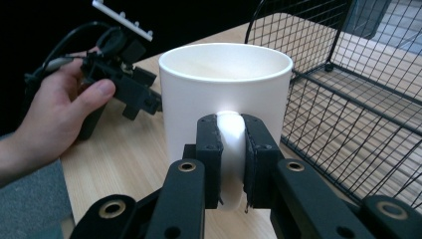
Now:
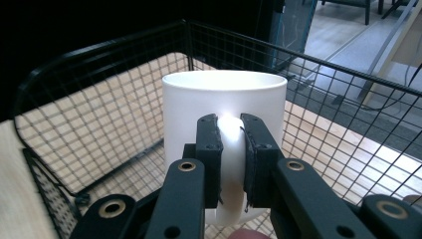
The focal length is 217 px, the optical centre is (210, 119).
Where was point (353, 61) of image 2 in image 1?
out of view
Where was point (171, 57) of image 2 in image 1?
[277, 16]
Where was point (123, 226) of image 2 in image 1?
on the gripper
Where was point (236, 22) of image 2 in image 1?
out of view
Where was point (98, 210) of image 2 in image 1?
on the gripper
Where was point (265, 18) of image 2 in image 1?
out of view
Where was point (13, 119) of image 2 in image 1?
[252, 20]
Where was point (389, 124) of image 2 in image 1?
out of view
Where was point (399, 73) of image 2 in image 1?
out of view
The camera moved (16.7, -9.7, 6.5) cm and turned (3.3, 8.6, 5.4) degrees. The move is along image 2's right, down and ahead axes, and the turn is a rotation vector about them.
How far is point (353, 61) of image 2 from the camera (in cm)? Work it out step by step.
Same point in image 1: out of view, so can't triangulate
Depth ≈ 176.1 cm
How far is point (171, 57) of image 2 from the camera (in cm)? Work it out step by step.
Same point in image 1: (277, 16)
Lens distortion: small
With the camera's turn undone = (277, 16) rotated by (-3.3, -8.6, -5.4) degrees = (233, 30)
Shift in x = 233 - 171 = 62 px
Pixels from centre = 233 - 210 = 23 px
Depth = (focal length * move right - pixels from centre * move ahead) / shift = (217 * 16.7 - 23 * 6.5) / 62 = (3623.9 - 149.5) / 62 = 3474.4 / 62 = 56.0 cm
